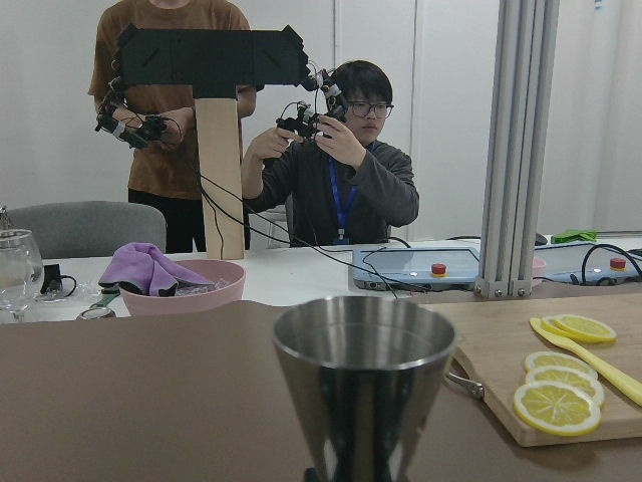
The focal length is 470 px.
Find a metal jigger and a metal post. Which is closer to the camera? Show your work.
Metal jigger: at (395, 341), depth ~ 16.6 cm
Metal post: at (527, 29), depth ~ 53.5 cm
Depths: 16.6 < 53.5
Closer: metal jigger
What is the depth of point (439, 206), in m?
2.649
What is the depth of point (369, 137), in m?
1.357
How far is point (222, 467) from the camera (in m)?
0.324
